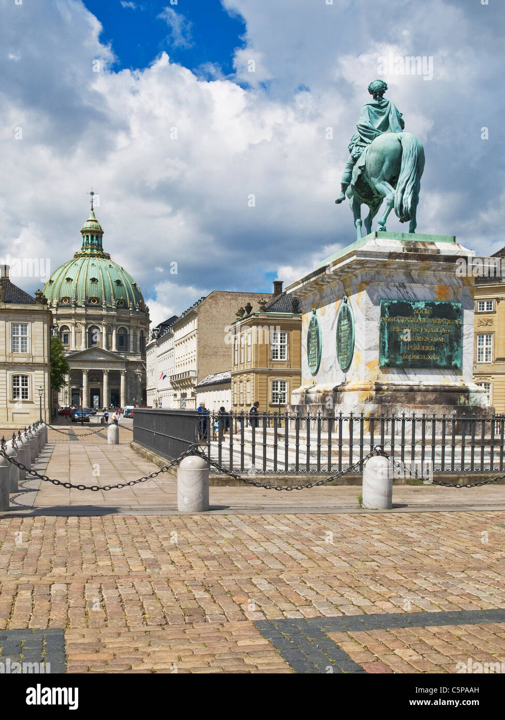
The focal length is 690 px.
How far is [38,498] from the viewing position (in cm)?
1160

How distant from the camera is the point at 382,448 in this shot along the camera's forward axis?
11102mm

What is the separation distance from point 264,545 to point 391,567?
1.63m

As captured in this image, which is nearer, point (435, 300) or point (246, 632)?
point (246, 632)

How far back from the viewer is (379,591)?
623 cm

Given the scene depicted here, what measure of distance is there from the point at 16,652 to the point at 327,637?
7.15 ft

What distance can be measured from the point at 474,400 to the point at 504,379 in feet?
121

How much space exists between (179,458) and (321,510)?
2.32 metres

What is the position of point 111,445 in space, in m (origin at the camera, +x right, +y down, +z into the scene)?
(-6.05, 3.67, 29.61)

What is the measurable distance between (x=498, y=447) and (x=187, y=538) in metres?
9.89

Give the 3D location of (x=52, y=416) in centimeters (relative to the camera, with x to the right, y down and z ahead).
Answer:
(-2184, 618, 7538)

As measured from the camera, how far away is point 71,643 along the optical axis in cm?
488

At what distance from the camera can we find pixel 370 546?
808cm

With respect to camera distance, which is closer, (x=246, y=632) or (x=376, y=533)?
(x=246, y=632)

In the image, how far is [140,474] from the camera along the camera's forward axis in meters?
16.2

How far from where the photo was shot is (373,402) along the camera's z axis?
15367 mm

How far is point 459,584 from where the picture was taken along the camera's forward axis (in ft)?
21.3

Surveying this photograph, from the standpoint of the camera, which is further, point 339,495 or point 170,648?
point 339,495

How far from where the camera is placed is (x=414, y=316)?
1605cm

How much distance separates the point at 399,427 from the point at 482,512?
516 cm

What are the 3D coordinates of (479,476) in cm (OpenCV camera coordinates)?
(444, 228, 1354)
